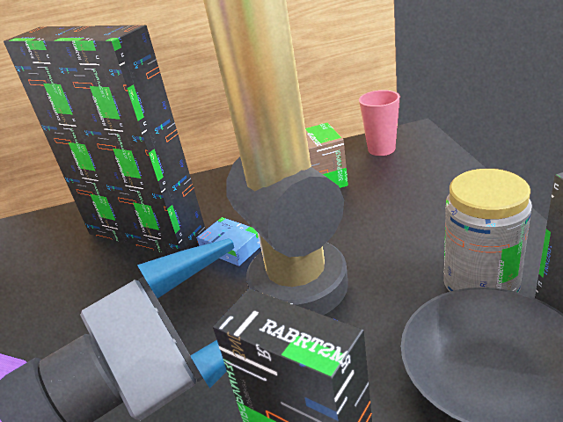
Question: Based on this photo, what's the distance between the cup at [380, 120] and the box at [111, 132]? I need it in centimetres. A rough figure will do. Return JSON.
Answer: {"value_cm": 42}

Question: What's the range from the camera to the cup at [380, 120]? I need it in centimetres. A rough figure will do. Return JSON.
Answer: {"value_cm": 84}

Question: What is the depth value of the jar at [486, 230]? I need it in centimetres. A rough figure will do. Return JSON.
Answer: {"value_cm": 51}

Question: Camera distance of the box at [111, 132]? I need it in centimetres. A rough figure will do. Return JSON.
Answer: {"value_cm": 65}

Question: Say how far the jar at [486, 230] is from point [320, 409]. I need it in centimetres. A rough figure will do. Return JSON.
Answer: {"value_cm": 27}

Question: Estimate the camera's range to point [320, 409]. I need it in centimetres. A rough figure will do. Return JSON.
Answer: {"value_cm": 33}

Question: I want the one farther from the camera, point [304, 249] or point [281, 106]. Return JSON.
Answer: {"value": "point [304, 249]"}

